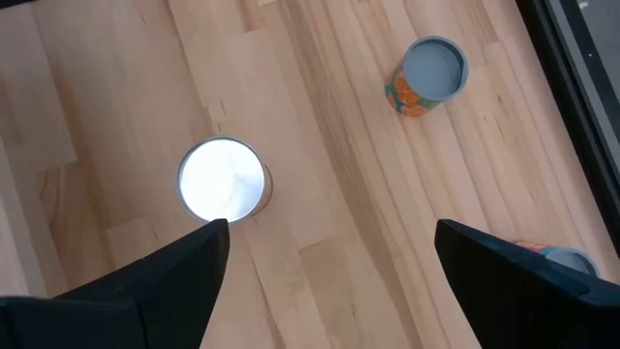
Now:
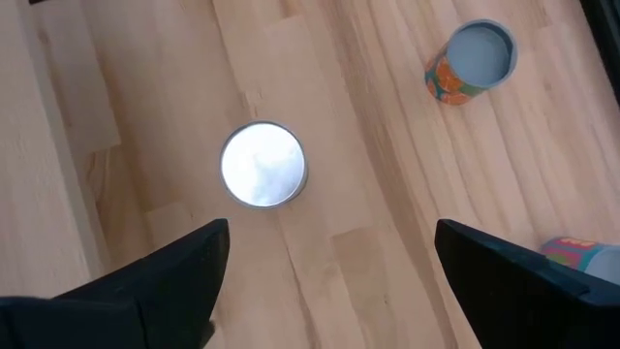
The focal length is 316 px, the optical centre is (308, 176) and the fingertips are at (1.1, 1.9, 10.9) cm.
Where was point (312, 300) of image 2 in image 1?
[279, 313]
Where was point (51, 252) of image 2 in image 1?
out of view
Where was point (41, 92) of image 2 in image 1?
out of view
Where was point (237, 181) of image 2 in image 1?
[195, 198]
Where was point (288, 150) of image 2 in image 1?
[248, 165]
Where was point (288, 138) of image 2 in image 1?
[247, 153]
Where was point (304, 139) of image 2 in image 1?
[267, 153]
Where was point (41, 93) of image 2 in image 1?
out of view
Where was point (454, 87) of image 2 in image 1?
[412, 100]
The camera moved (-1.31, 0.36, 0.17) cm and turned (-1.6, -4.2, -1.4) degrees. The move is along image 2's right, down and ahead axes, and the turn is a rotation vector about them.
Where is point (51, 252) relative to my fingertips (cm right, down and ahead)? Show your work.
Same point in image 1: out of view, so can't triangulate
Depth by eye ≈ 18.7 cm
Right of the camera ≈ -15.4 cm
Down from the camera ≈ 4.6 cm
Offset = (right, down, depth) - fingertips = (-15.4, 4.6, 18.7) - (1.1, 1.9, 10.9) = (-16.5, 2.7, 7.8) cm
Would the fingertips close on that exact spot? no
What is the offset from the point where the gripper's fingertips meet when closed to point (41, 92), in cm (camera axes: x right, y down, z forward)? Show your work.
Same point in image 1: out of view, so can't triangulate
Depth by eye ≈ 19.6 cm
Right of the camera ≈ -16.8 cm
Down from the camera ≈ -5.3 cm
Offset = (right, down, depth) - fingertips = (-16.8, -5.3, 19.6) - (1.1, 1.9, 10.9) = (-17.9, -7.2, 8.7) cm
Would the fingertips close on that exact spot? no
